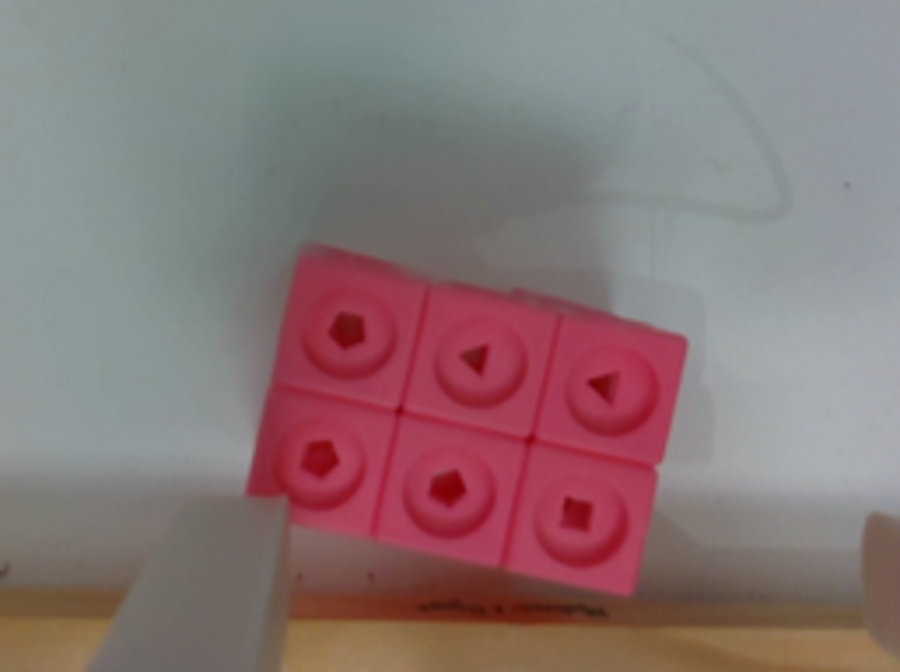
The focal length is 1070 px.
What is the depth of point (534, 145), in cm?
19.3
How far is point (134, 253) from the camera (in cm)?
19.2
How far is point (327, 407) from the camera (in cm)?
15.8
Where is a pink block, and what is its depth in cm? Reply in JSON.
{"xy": [583, 512], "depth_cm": 16.3}
